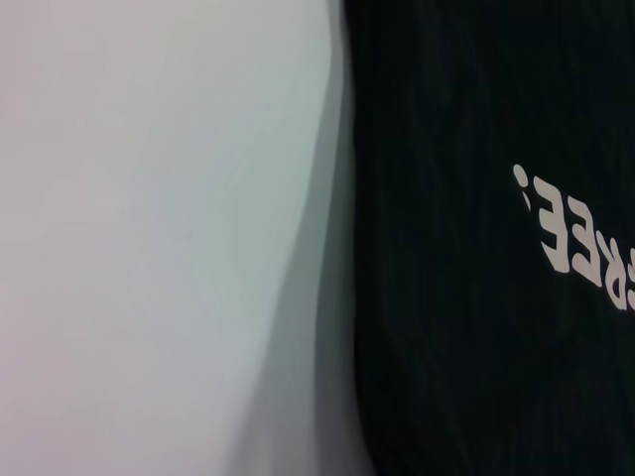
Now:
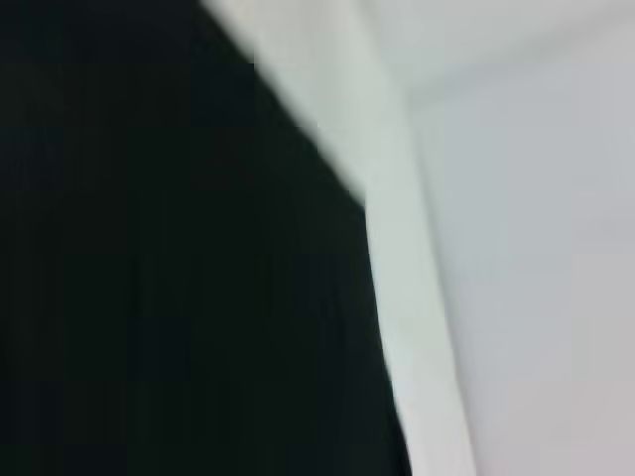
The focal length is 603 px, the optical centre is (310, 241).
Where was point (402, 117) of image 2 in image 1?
out of view
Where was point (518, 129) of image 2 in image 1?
out of view
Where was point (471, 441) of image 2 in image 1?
out of view
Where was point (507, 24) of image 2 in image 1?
out of view
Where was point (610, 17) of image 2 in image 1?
out of view
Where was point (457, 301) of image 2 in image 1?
out of view
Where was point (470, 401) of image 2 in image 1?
out of view
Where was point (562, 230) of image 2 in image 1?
out of view
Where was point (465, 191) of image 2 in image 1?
out of view
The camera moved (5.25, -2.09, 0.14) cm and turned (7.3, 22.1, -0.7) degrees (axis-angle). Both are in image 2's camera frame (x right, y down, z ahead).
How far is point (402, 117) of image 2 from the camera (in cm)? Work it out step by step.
Same point in image 1: out of view, so can't triangulate
Depth ~ 108.4 cm
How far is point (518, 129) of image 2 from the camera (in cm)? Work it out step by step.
Same point in image 1: out of view, so can't triangulate
Depth ~ 106.4 cm
